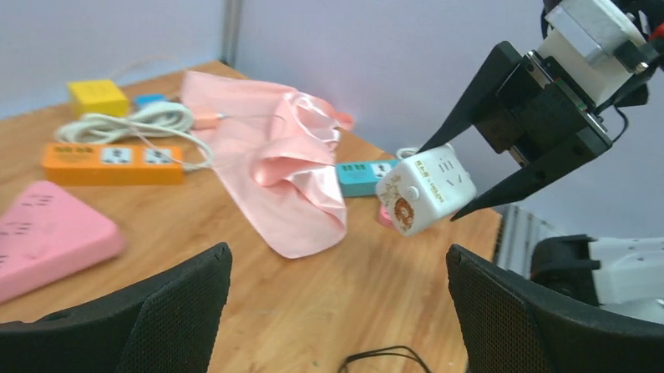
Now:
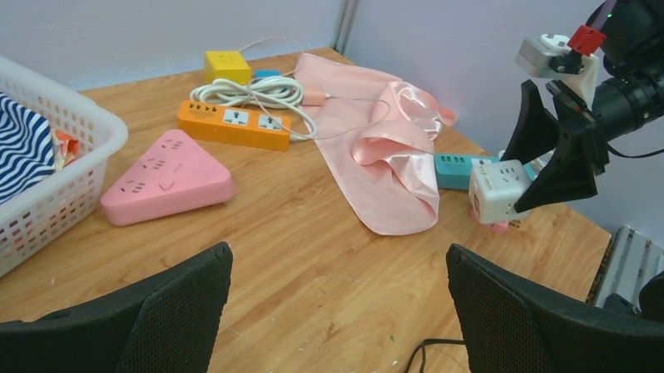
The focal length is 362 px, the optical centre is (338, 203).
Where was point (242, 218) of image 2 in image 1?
[139, 269]
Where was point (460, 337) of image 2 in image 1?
[380, 346]
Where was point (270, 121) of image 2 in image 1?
[157, 155]
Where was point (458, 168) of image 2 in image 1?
[360, 175]
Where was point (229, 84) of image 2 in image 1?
[103, 119]
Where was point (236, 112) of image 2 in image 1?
[116, 149]
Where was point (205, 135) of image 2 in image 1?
[81, 181]
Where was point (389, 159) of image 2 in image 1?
[291, 178]
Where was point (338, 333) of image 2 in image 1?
[260, 372]
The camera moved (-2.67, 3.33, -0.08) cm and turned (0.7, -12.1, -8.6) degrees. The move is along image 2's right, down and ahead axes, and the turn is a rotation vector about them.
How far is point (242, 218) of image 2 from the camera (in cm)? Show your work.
Same point in image 1: (139, 269)
Lens distortion: small
Without the rotation = (139, 269) rotated by (-0.7, 12.1, 8.6) degrees = (222, 245)
Parallax in y = 245 - 218 = 27 px
Pixels from centre = 245 - 203 = 42 px
Depth = (focal length * move down - pixels from centre * move ahead) / parallax = (362 * 3.33 - 42 * (-0.08)) / 27 = (1205.46 - (-3.36)) / 27 = 1208.82 / 27 = 44.8 cm
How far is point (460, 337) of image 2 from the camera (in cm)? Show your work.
Same point in image 1: (380, 346)
Lens distortion: small
Without the rotation = (380, 346) rotated by (-0.7, 12.1, 8.6) degrees = (437, 368)
Parallax in y = 368 - 337 = 31 px
Pixels from centre = 368 - 203 = 165 px
Depth = (focal length * move down - pixels from centre * move ahead) / parallax = (362 * 3.33 - 165 * (-0.08)) / 31 = (1205.46 - (-13.2)) / 31 = 1218.66 / 31 = 39.3 cm
